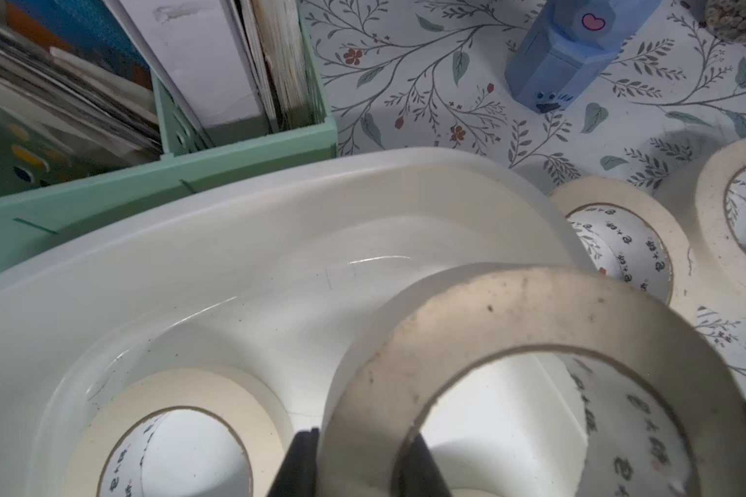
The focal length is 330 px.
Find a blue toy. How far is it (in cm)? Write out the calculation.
Pixel: (603, 3)
Edges: (547, 1), (620, 48)
Size in the image = sqrt((620 - 547)^2 + (48 - 1)^2) = 87 px
Actual size: about 5.6 cm
Depth = focal length * actual size / size in the image = 330 * 5.6 / 87 = 21.2 cm
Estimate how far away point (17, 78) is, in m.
0.13
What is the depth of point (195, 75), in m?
0.18
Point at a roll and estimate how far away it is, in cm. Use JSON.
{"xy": [629, 233], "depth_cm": 23.1}
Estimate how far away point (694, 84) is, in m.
0.28
